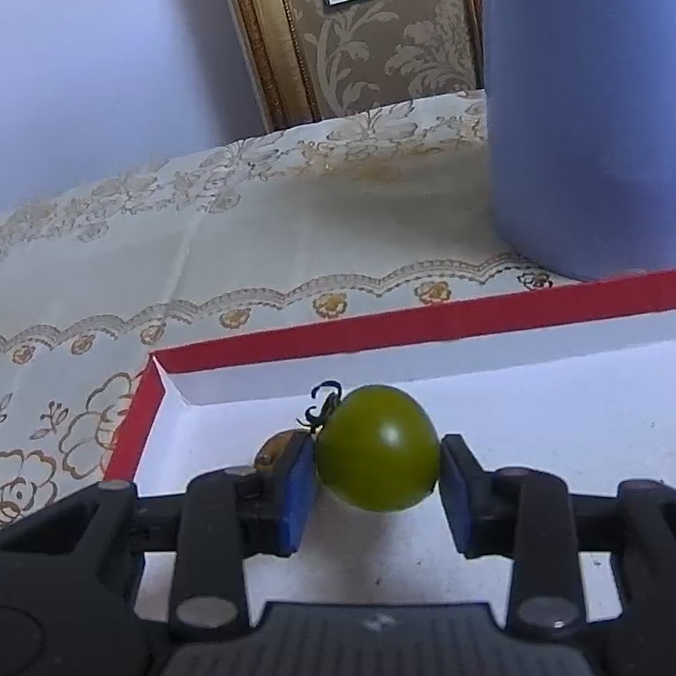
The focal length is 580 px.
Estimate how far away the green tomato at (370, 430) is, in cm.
14.3
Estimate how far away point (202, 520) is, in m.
0.083
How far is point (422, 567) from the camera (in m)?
0.181
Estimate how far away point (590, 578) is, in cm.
15.6
